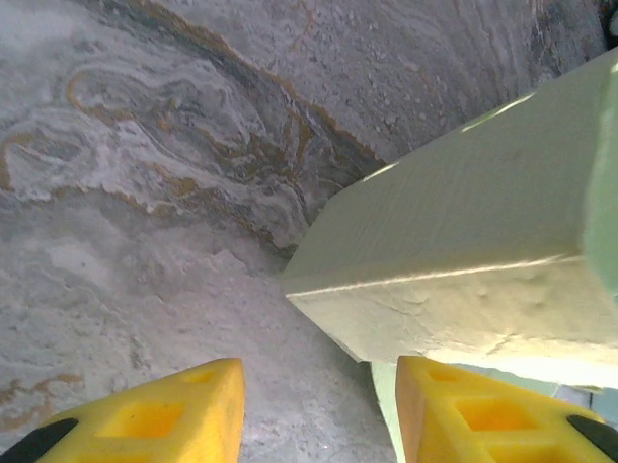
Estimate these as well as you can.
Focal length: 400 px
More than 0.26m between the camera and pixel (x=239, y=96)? no
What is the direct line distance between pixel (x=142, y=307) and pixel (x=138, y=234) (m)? 0.022m
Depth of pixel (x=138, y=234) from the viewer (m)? 0.117m
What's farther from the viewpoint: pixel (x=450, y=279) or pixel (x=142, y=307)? pixel (x=142, y=307)
